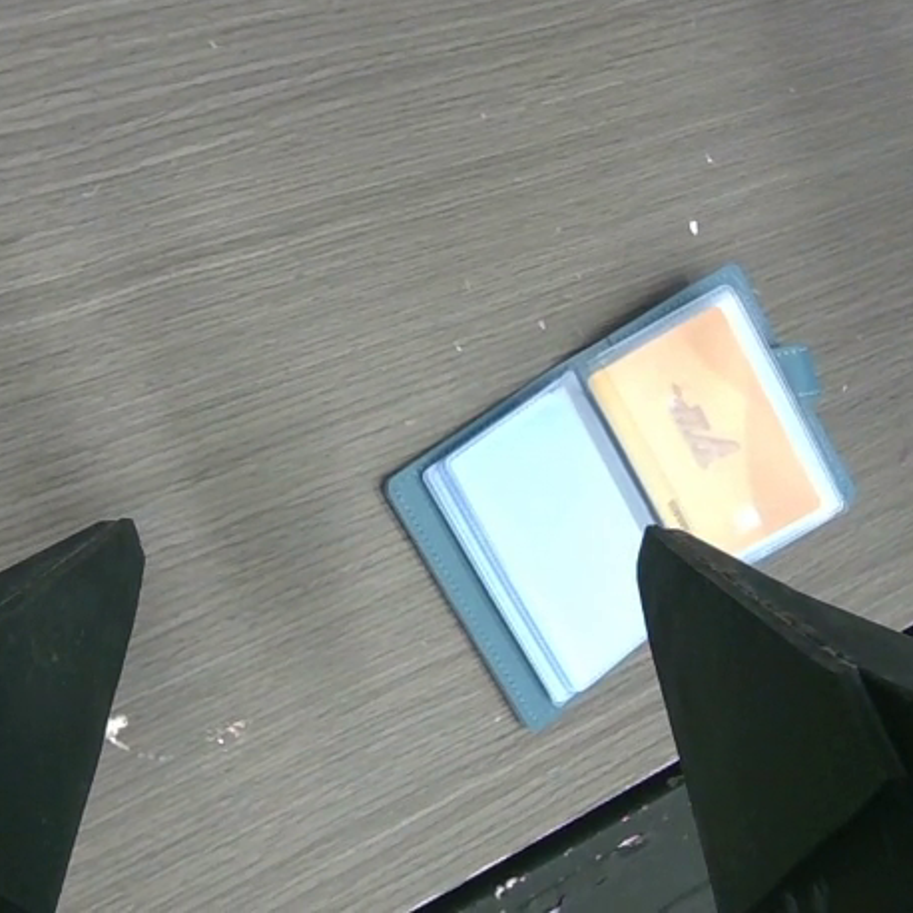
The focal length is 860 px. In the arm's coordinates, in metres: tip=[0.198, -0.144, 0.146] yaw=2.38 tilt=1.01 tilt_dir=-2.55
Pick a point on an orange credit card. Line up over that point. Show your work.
Orange credit card: at (698, 423)
Going straight down, the gripper lands at: (251, 534)
Error right in the picture ~ 0.156 m
Error up in the picture ~ 0.039 m
Picture right, in the arm's axes = (cos(yaw), sin(yaw)) = (cos(2.38), sin(2.38)) = (-0.724, 0.690)
Picture up, in the arm's axes = (-sin(yaw), cos(yaw)) = (-0.690, -0.724)
Move = error right * picture right + error up * picture up = 0.156 * (-0.724, 0.690) + 0.039 * (-0.690, -0.724) = (-0.140, 0.079) m
Target = tip + move = (0.198, -0.144) + (-0.140, 0.079) = (0.058, -0.065) m
Length of the move = sqrt((-0.140)**2 + 0.079**2) = 0.161 m
Lined up before the move (within 0.02 m)? 0.161 >= 0.02, so no
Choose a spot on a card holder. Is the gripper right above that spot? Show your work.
Card holder: at (535, 692)
Going straight down, the gripper lands at: (251, 534)
Error right in the picture ~ 0.099 m
Error up in the picture ~ -0.055 m
Picture right, in the arm's axes = (cos(yaw), sin(yaw)) = (cos(2.38), sin(2.38)) = (-0.724, 0.690)
Picture up, in the arm's axes = (-sin(yaw), cos(yaw)) = (-0.690, -0.724)
Move = error right * picture right + error up * picture up = 0.099 * (-0.724, 0.690) + (-0.055) * (-0.690, -0.724) = (-0.034, 0.108) m
Target = tip + move = (0.198, -0.144) + (-0.034, 0.108) = (0.164, -0.036) m
Length of the move = sqrt((-0.034)**2 + 0.108**2) = 0.113 m
Lined up (within 0.02 m)? 0.113 >= 0.02, so no
